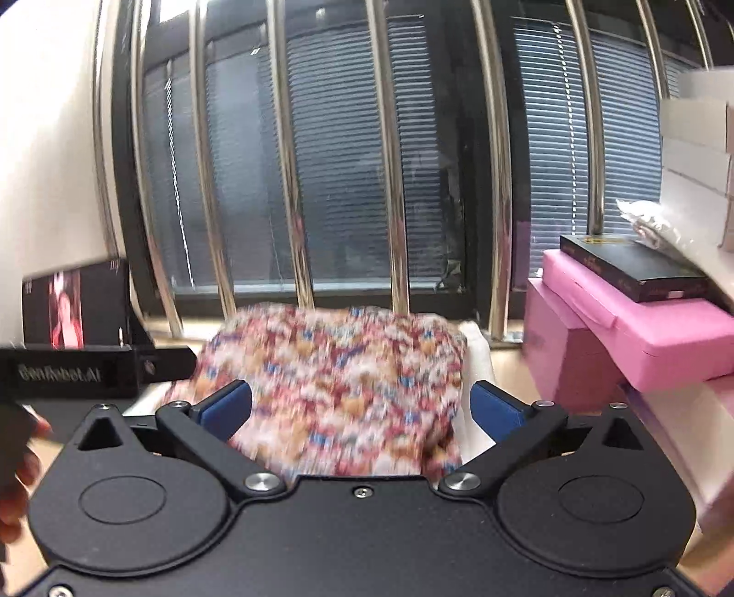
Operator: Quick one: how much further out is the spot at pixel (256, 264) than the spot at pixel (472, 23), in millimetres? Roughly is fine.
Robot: about 233 millimeters
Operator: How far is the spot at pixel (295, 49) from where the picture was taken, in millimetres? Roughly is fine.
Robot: about 395 millimeters
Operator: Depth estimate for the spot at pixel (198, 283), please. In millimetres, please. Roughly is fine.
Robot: about 584 millimeters
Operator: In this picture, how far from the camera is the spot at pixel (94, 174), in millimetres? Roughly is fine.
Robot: about 539 millimeters
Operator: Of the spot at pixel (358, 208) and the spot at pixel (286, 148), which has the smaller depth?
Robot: the spot at pixel (286, 148)
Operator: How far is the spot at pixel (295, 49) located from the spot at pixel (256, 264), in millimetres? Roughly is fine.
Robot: about 349 millimeters
